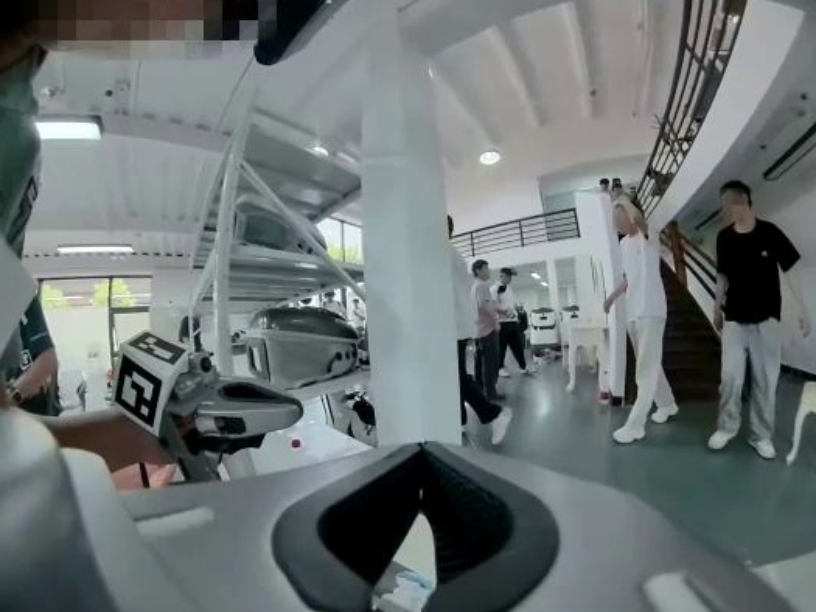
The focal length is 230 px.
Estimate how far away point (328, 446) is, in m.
1.088
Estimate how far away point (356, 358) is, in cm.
93.4
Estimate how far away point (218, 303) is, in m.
0.442
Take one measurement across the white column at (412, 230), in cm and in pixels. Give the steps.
Actual size ≈ 28.8 cm
Opposite edges: (362, 233), (445, 229)
Apparent size = sqrt((445 - 362)^2 + (233 - 229)^2) = 83 px
